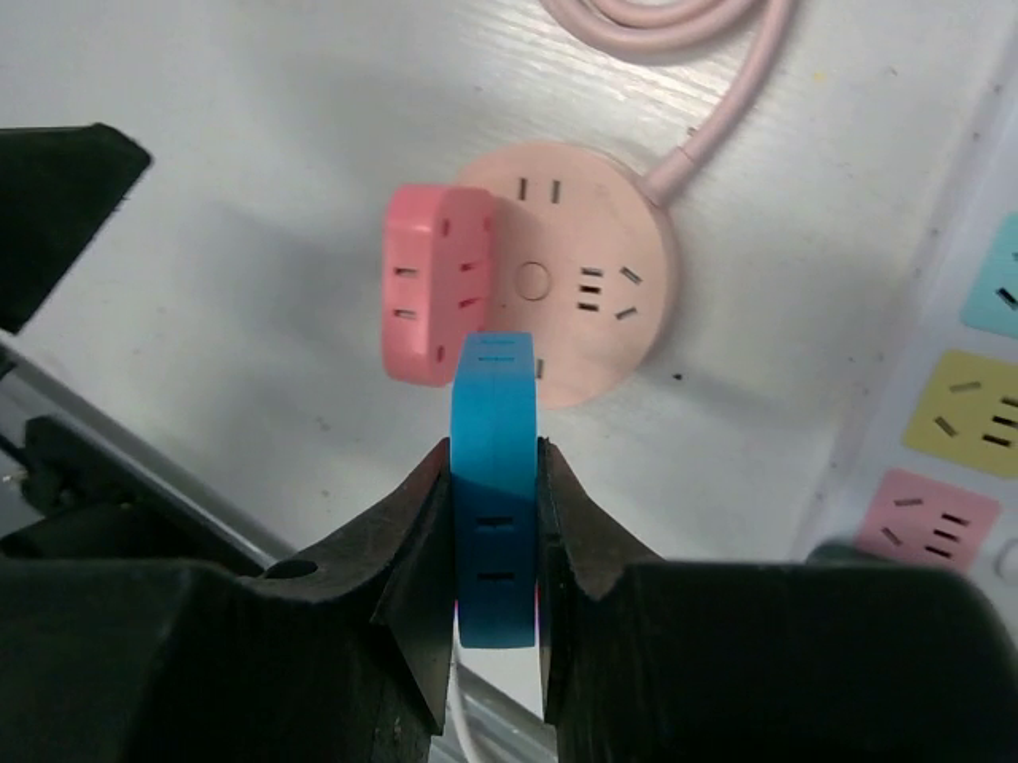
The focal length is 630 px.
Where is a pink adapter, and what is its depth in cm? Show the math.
Pixel: (433, 286)
Endpoints: (434, 385), (441, 185)
Apparent size = √((441 - 434)² + (385 - 185)²) = 200 px
Physical size ≈ 6.2 cm
Depth = focal length · physical size / apparent size = 630 · 6.2 / 200 = 19.5 cm
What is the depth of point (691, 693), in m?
0.030
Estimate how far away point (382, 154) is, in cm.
27.5
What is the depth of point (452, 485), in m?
0.114
